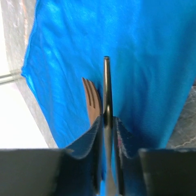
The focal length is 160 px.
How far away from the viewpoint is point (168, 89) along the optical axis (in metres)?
0.10

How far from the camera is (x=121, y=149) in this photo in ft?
0.25

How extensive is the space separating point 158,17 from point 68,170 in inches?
3.49

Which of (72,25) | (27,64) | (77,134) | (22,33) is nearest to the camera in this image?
(72,25)

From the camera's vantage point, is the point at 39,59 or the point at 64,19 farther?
the point at 39,59

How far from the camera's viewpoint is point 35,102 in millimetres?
391

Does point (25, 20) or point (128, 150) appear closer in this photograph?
point (128, 150)

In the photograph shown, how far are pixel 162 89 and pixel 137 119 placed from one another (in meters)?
0.04

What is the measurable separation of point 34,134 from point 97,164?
46.9cm

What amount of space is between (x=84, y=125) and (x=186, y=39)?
0.543ft

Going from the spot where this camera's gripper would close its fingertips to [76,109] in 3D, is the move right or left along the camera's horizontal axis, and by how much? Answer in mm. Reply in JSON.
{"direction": "left", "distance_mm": 38}

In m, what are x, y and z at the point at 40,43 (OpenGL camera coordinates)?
(-0.080, 0.077, -0.230)

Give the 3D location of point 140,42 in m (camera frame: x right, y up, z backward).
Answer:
(0.028, 0.036, -0.102)

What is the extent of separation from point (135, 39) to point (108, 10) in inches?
1.21

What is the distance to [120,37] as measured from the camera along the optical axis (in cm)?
11.5

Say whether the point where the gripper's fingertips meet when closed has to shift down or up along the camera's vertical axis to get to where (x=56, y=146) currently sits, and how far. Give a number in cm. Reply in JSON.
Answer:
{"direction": "down", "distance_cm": 9.1}

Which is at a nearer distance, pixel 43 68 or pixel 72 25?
pixel 72 25

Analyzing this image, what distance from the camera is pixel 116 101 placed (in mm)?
144

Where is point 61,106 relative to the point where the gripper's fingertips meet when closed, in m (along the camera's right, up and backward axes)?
(-0.067, 0.009, -0.107)

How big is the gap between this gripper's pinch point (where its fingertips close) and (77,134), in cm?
11.4

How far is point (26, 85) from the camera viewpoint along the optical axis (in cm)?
40.3

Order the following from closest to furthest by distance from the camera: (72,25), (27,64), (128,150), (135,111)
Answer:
(128,150) → (135,111) → (72,25) → (27,64)

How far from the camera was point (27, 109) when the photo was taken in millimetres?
497

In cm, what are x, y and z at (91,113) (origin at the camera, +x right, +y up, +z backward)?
(-0.7, -1.7, -18.0)

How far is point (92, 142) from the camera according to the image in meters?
0.09

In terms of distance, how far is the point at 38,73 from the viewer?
292 mm

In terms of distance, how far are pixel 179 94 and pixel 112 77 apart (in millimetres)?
59
